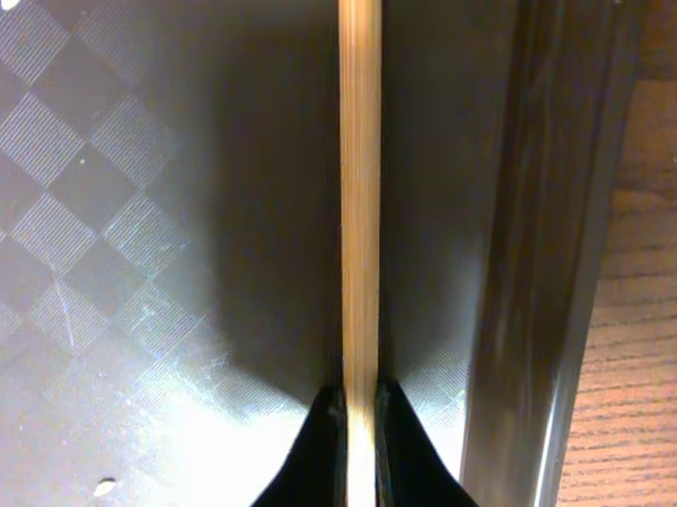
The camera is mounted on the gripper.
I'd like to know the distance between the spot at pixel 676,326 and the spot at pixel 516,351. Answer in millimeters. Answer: 39 mm
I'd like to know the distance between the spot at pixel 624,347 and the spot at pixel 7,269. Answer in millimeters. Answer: 130 mm
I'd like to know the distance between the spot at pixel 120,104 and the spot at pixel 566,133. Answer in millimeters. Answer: 79 mm
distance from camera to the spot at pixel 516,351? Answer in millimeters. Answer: 89 mm
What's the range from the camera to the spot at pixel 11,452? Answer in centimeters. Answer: 10.6 cm
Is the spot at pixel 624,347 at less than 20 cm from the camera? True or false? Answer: true
